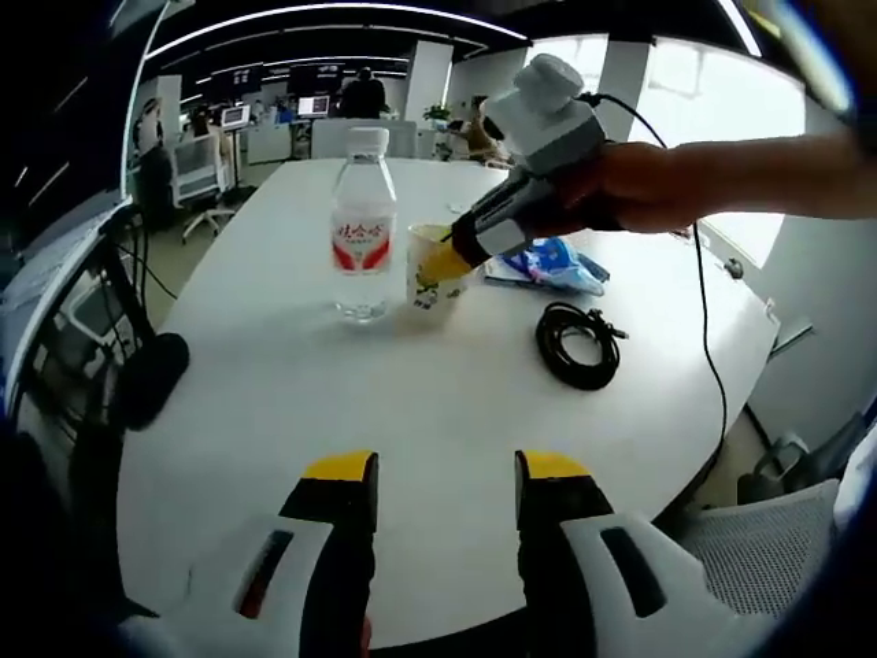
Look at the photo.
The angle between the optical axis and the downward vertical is 48 deg.
